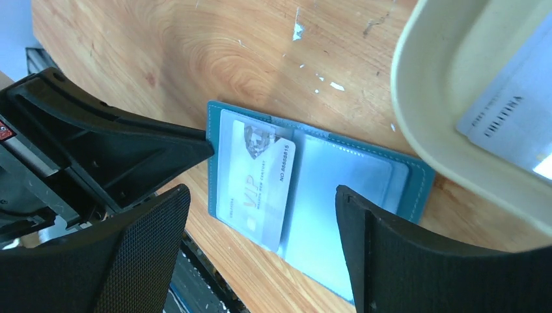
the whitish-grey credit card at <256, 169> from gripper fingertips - 49 mm.
